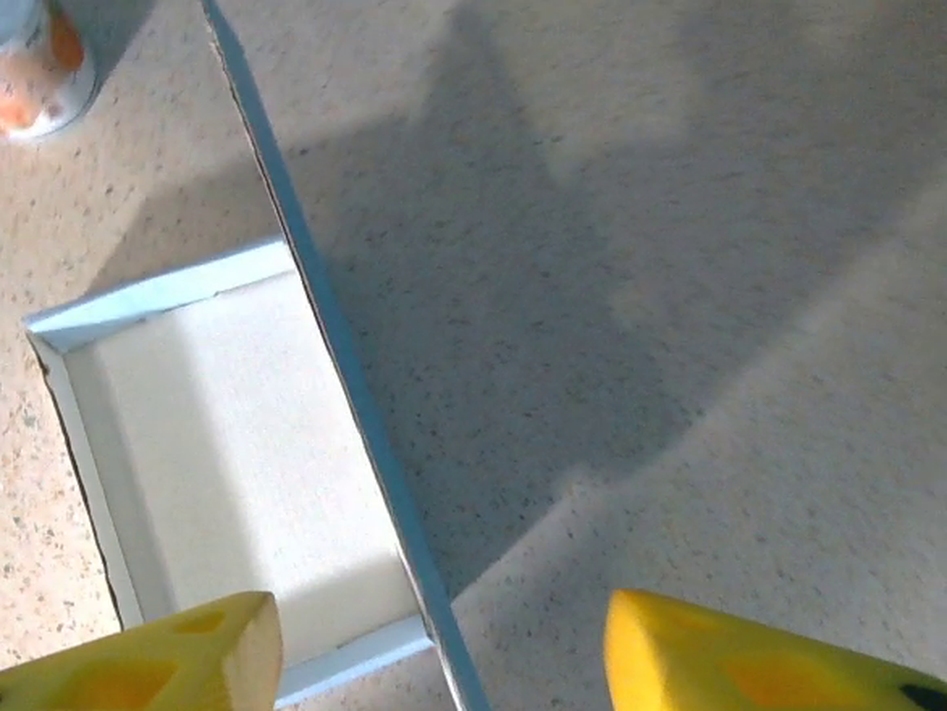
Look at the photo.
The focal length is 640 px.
Quick one: fingertip distance to the can (inches)? Answer in JSON.
Answer: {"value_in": 13.0}
